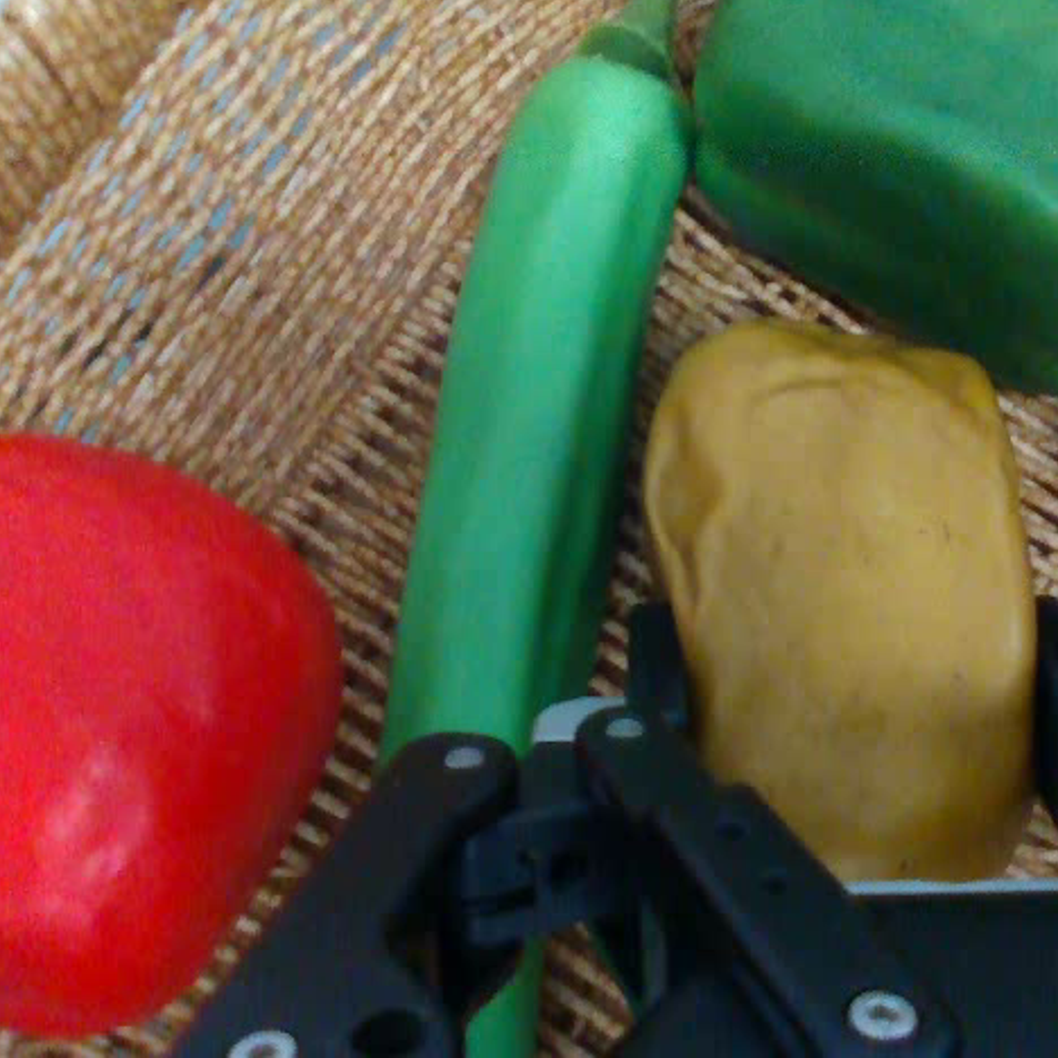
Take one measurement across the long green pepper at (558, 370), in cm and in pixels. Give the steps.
Real size: about 3.1 cm
Endpoints: (450, 350), (635, 385)
Size in pixels = sqrt((635 - 450)^2 + (385 - 350)^2) = 188 px
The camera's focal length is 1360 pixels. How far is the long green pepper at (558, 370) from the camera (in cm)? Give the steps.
Distance = focal length * real size / size in pixels = 1360 * 3.1 / 188 = 22.4 cm
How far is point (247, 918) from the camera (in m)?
0.218
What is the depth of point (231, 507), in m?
0.191
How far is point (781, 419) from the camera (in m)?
0.181
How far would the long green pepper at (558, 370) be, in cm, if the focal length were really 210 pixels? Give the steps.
Distance = focal length * real size / size in pixels = 210 * 3.1 / 188 = 3.5 cm
